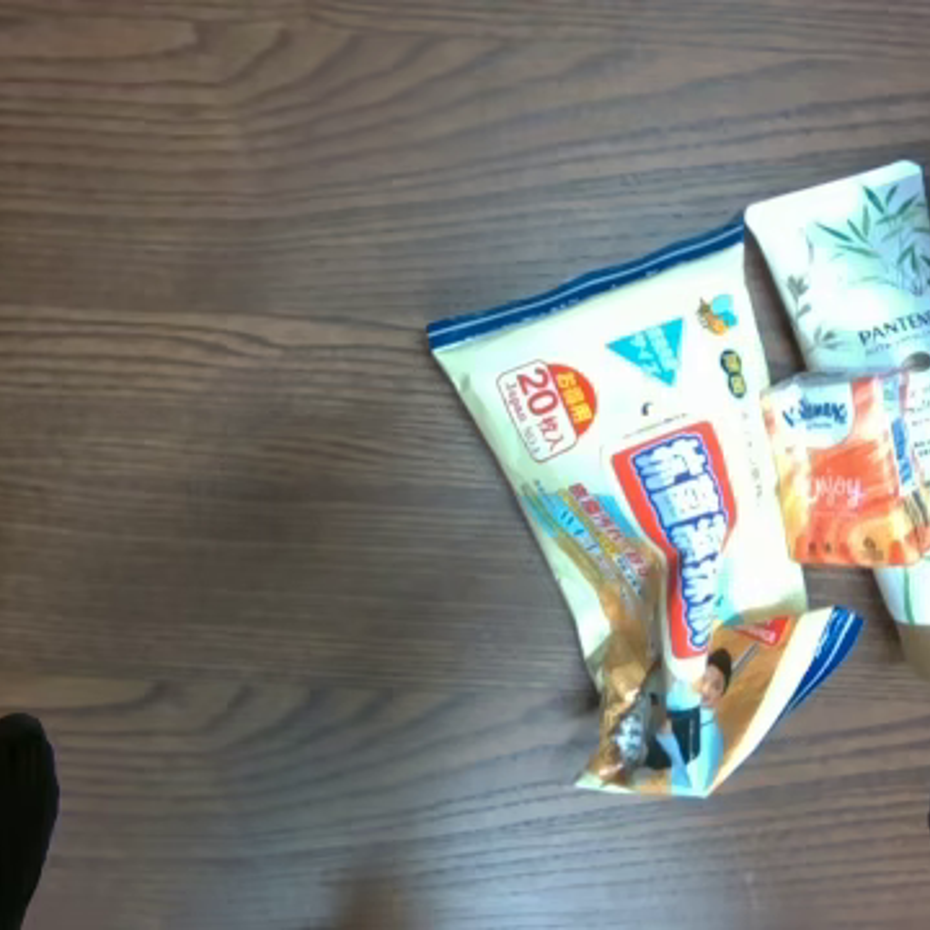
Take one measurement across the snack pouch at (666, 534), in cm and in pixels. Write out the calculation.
True size ≈ 20.2 cm
Endpoints: (582, 278), (741, 761)
Apparent size = √((741 - 582)² + (761 - 278)²) = 508 px
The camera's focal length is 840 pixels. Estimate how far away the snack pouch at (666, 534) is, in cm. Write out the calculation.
Depth = focal length × true size / apparent size = 840 × 20.2 / 508 = 33.4 cm
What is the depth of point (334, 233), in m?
0.36
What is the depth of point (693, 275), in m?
0.34
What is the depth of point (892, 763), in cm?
37.8
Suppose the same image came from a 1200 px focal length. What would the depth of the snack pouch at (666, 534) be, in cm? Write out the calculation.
Depth = focal length × true size / apparent size = 1200 × 20.2 / 508 = 47.7 cm
